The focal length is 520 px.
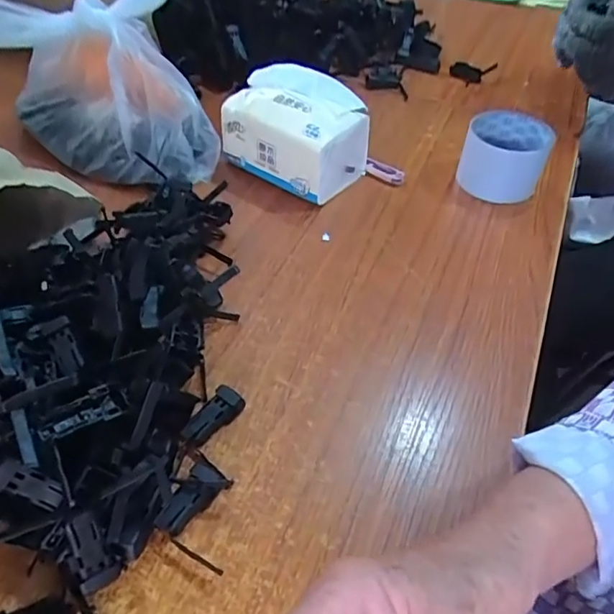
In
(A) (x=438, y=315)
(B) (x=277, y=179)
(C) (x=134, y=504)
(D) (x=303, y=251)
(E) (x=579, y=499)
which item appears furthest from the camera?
(B) (x=277, y=179)

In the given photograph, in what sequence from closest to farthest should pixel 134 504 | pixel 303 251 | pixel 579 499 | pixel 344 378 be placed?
pixel 579 499, pixel 134 504, pixel 344 378, pixel 303 251

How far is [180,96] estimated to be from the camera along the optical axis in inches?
20.26

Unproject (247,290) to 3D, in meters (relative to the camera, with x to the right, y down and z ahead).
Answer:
(-0.052, -0.014, 0.453)

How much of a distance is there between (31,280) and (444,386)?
0.333 metres

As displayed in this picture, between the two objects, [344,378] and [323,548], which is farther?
[344,378]

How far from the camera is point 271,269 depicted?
0.473 meters

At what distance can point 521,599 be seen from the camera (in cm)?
20.5

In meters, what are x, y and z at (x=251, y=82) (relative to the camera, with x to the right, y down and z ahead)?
(-0.057, -0.234, 0.542)

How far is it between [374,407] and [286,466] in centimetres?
7.9

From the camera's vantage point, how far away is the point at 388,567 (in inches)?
8.00

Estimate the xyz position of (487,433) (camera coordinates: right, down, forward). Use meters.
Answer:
(0.127, 0.089, 0.365)

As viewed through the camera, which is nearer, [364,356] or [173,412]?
[173,412]

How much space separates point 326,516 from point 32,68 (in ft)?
1.743

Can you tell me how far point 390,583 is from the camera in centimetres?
19.7

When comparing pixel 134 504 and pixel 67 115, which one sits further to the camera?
pixel 67 115

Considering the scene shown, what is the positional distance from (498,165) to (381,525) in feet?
1.268

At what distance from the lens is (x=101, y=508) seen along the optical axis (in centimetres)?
26.4

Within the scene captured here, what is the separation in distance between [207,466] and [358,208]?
0.304 metres

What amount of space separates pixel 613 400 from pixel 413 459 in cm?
12.7

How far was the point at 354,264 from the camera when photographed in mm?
474

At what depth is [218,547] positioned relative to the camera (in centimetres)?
30.8

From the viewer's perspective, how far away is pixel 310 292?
0.450 metres
